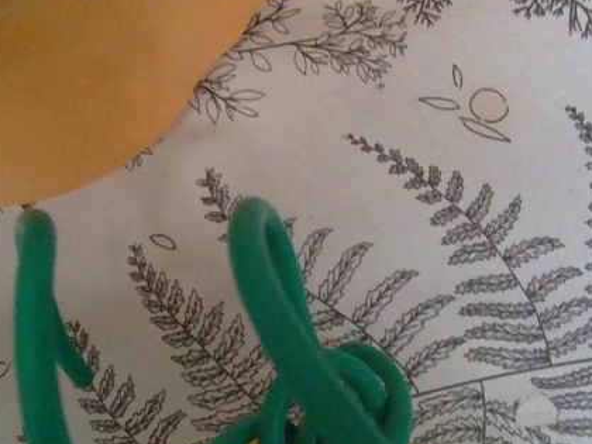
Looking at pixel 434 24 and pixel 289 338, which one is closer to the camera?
pixel 289 338

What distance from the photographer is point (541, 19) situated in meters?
0.111

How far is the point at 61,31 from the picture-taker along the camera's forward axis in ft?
0.193

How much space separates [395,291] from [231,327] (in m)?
0.031

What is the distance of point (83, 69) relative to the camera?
6.8cm

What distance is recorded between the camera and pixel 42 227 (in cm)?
6.3

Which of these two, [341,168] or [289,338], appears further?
[341,168]

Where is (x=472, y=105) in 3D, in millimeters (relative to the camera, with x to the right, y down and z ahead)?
(35, -23, 108)

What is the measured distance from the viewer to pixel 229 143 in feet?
0.353

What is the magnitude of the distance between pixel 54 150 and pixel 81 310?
0.033 meters

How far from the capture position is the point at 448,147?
4.17 inches

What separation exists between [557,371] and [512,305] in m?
0.014

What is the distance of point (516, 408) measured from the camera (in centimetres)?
9.4

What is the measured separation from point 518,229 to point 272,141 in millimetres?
49

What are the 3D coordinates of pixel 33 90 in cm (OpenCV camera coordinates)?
(-3.0, -1.5, 6.5)

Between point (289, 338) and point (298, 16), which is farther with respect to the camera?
point (298, 16)

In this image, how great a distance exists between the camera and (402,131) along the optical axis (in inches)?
4.21

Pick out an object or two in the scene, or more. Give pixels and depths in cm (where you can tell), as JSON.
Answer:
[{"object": "knotted green cable", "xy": [309, 370]}, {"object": "orange tray", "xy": [40, 45], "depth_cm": 5.9}]
